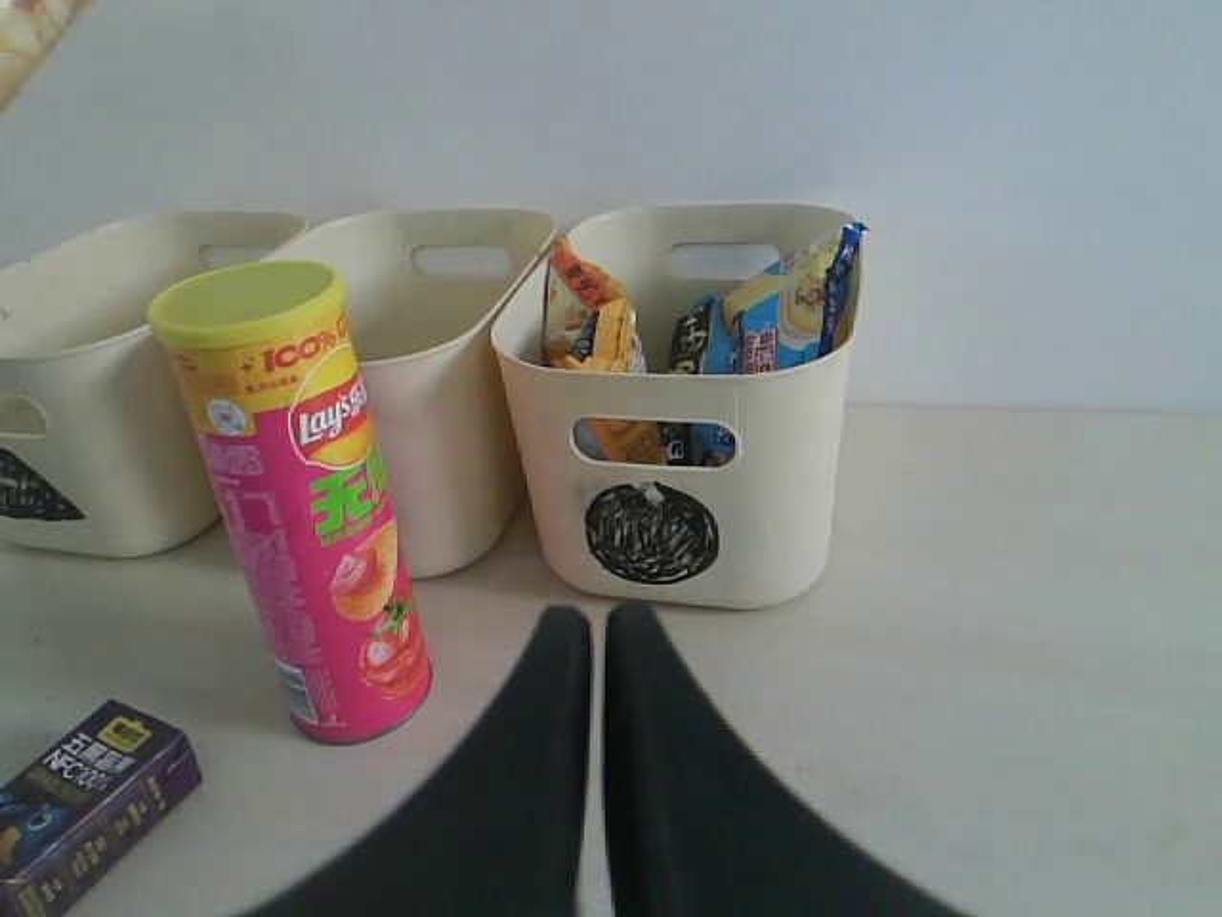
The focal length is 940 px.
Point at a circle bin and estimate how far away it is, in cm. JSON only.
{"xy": [764, 497], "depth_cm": 44.0}
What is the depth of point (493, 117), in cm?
62.6
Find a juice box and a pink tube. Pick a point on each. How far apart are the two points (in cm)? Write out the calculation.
Juice box: pixel (86, 793), depth ≈ 38.5 cm
Pink tube: pixel (316, 516), depth ≈ 37.5 cm
Gap in the image plane ≈ 14.8 cm
Depth gap = 38.5 − 37.5 = 1.0 cm
Straight-line distance = √(gap in the image plane² + depth gap²) = √(14.8² + 1.0²) = 14.8 cm
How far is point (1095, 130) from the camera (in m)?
0.539
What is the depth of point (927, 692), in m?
0.428
